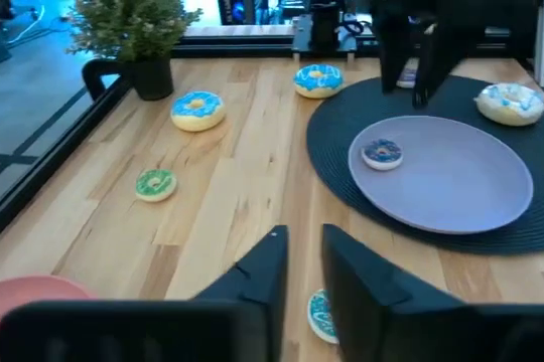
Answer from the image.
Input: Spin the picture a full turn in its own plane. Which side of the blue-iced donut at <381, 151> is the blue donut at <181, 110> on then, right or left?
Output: Left.
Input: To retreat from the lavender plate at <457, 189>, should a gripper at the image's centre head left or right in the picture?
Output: Left.
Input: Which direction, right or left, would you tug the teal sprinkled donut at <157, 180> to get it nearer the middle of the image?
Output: Right.
